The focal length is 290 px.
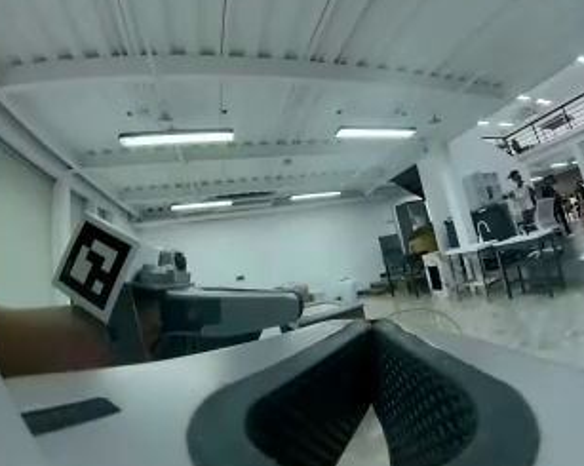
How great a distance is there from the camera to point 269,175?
17.612 ft

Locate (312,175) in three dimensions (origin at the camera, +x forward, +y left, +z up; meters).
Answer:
(5.362, -0.372, 1.068)

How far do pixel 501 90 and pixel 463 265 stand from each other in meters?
2.839

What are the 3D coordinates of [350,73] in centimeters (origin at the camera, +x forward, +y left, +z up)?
(247.0, -51.7, 154.6)

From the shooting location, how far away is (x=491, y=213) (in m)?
3.762

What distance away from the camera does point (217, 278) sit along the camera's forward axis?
5742 mm

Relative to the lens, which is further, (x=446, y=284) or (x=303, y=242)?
(x=303, y=242)

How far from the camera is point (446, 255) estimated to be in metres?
4.226

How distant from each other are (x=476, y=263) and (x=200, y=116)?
4386 mm

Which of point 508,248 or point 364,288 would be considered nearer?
point 508,248

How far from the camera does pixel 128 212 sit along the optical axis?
18.857ft

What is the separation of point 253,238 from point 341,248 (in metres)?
1.708

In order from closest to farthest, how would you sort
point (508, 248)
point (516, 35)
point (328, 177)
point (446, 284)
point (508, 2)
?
point (508, 2) → point (516, 35) → point (508, 248) → point (446, 284) → point (328, 177)

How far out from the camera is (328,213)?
5731 millimetres

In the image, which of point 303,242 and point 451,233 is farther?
point 303,242

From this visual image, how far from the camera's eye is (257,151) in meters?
4.260

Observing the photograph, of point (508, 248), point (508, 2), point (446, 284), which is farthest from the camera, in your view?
point (446, 284)

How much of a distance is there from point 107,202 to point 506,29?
21.138 ft

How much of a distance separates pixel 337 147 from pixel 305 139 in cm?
58.6

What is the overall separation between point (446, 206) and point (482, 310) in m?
2.115

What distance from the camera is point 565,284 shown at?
8.603 feet

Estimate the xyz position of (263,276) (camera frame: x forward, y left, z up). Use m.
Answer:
(5.677, 0.550, -0.834)

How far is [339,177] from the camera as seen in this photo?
5292mm
